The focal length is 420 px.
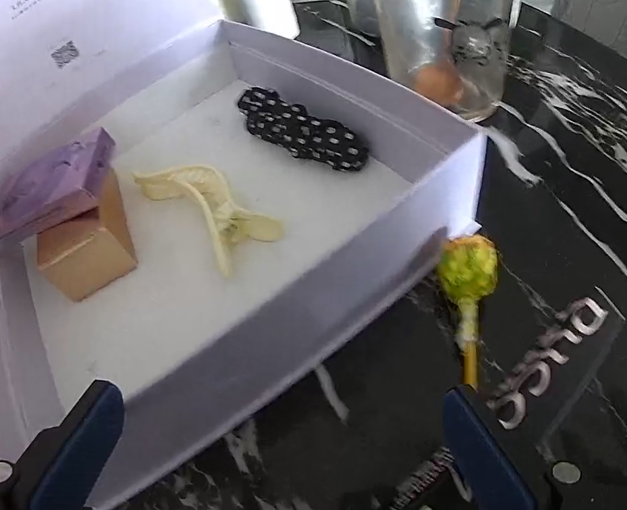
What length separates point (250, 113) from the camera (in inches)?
9.56

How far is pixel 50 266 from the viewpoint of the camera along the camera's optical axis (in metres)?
0.180

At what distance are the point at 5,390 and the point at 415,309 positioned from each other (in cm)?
18.3

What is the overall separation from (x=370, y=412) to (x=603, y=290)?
123mm

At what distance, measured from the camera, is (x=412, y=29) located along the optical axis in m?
0.188

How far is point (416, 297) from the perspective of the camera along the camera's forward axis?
0.583ft

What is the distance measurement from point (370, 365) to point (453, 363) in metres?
0.034

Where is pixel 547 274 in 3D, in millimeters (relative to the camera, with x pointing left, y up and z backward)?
(-109, -8, -171)

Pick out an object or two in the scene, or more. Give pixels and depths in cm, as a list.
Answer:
- purple packet (55, 193): 17.9 cm
- tan carton (86, 250): 18.7 cm
- black marbled tabletop (583, 189): 19.3 cm
- black dotted hair clip (303, 132): 22.2 cm
- yellow-green lollipop (468, 269): 15.5 cm
- open lilac box (252, 310): 12.1 cm

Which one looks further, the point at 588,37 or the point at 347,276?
the point at 588,37

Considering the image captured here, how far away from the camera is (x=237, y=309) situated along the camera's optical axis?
188 mm

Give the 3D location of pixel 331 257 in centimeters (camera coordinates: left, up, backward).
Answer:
(-0.6, -0.1, -12.9)

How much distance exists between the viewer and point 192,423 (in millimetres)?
140

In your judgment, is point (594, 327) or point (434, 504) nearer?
point (434, 504)

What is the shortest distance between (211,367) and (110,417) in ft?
0.124

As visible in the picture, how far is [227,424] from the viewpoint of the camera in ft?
0.511

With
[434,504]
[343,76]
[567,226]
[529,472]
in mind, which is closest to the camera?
[529,472]

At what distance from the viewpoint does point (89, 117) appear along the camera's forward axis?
0.248m
